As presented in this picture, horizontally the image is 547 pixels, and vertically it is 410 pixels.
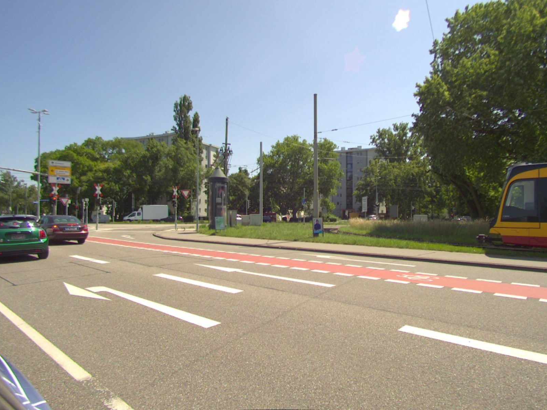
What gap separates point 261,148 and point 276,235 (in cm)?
2211

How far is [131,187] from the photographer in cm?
7060

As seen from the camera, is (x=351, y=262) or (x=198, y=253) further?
(x=198, y=253)

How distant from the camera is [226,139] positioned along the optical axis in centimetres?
3426

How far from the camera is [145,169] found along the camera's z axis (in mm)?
66248

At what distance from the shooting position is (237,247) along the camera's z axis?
692 inches

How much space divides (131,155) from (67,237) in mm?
53365

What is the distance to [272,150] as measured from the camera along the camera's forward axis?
76.8m

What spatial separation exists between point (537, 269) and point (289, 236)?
1227 cm

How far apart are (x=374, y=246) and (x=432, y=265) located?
16.8ft

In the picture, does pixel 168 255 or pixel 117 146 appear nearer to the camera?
pixel 168 255

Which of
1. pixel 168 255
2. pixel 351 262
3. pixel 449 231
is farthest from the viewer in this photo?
pixel 449 231

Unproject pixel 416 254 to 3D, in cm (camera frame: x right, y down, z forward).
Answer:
(540, 182, 1273)

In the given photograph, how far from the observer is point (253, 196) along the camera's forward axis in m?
73.5

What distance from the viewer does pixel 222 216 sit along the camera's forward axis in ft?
92.4

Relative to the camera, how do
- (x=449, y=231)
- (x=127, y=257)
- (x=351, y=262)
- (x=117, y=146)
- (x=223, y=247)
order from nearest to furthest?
(x=351, y=262)
(x=127, y=257)
(x=223, y=247)
(x=449, y=231)
(x=117, y=146)

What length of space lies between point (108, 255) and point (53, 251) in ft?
11.3

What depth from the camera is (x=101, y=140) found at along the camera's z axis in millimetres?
78252

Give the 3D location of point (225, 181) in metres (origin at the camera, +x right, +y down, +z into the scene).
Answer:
(-3.94, -1.88, 28.41)

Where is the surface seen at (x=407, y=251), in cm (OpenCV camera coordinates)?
(541, 182, 1366)

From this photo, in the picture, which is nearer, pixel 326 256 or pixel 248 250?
pixel 326 256

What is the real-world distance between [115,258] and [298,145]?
65531mm

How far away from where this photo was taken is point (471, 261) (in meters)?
10.9
